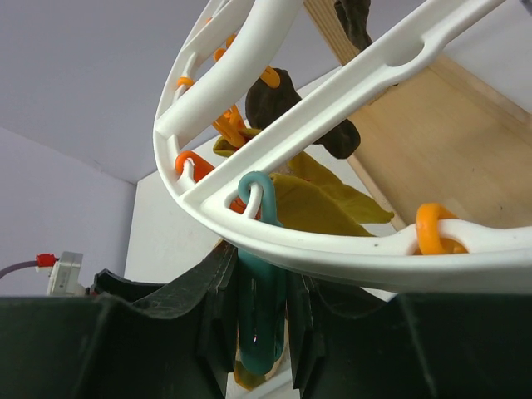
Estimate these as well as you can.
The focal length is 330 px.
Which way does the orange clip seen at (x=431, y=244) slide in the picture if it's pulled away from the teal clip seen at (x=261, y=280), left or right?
right
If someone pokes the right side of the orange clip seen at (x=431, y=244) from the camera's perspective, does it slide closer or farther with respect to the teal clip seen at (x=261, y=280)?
closer
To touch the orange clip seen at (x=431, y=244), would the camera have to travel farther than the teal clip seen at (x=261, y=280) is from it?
no
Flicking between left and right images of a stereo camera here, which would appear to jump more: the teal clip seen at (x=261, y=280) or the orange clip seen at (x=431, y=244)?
the orange clip
